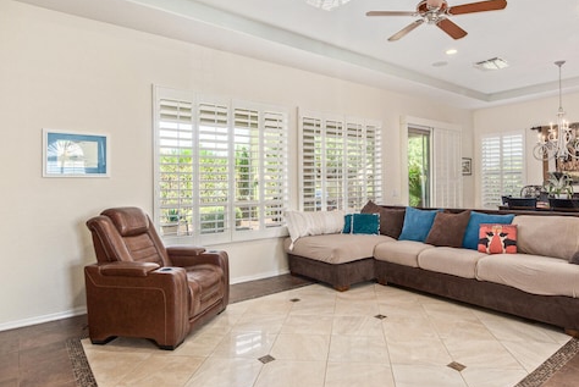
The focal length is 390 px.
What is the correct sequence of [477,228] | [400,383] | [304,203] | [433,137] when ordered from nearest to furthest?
[400,383] → [477,228] → [304,203] → [433,137]

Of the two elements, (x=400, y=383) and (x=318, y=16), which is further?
(x=318, y=16)

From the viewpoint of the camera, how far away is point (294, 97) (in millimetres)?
5359

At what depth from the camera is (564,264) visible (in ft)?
10.5

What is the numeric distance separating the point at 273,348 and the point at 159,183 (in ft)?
7.13

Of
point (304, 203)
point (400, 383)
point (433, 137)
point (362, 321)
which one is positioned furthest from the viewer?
point (433, 137)

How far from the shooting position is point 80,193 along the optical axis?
150 inches

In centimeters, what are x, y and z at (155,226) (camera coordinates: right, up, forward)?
(-141, -34, 424)

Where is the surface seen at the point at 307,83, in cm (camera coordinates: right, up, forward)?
(26, 159, 549)

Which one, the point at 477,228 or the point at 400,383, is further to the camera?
the point at 477,228

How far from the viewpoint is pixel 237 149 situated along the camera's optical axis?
4781mm

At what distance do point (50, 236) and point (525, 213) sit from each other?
15.9 ft

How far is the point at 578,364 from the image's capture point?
263 centimetres

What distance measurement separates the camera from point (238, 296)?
14.3ft

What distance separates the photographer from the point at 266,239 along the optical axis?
5.13 m

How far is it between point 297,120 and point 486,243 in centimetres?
286

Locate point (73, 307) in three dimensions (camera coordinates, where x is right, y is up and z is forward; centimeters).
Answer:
(-203, -107, 384)

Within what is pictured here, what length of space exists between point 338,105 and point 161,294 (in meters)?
3.96

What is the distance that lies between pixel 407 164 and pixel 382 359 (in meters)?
4.65

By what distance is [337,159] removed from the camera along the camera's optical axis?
19.0ft

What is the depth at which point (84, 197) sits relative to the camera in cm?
385

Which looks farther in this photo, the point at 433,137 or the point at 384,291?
the point at 433,137

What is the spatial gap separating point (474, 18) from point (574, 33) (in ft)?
4.76
